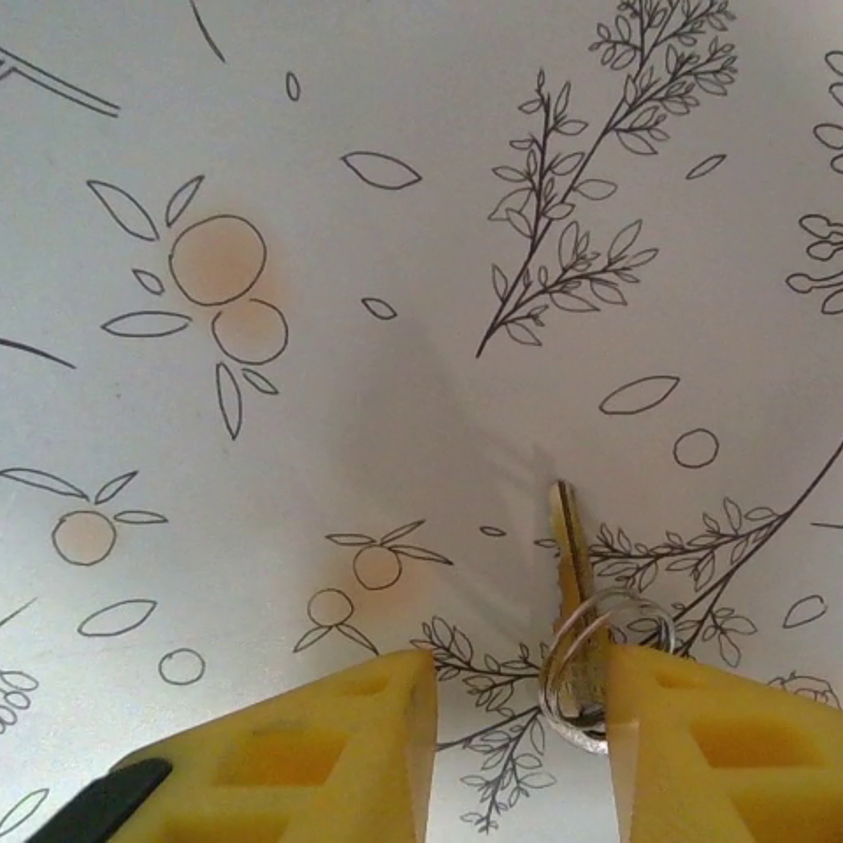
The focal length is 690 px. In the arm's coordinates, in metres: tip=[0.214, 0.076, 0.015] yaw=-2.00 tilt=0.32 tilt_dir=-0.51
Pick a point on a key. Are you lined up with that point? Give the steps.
Key: at (564, 538)
Spot straight below the gripper: (521, 661)
Error right in the picture ≈ 0.007 m
Error up in the picture ≈ 0.019 m
Picture right, in the arm's axes = (cos(yaw), sin(yaw)) = (cos(-2.00), sin(-2.00)) = (-0.416, -0.909)
Picture up, in the arm's axes = (-sin(yaw), cos(yaw)) = (0.909, -0.416)
Move = error right * picture right + error up * picture up = 0.007 * (-0.416, -0.909) + 0.019 * (0.909, -0.416) = (0.014, -0.014) m
Goal = tip + move = (0.214, 0.076) + (0.014, -0.014) = (0.228, 0.062) m
Length of the move = sqrt(0.014^2 + (-0.014)^2) = 0.01980 m
Lined up (within 0.02 m)? 0.01980 < 0.02, so yes
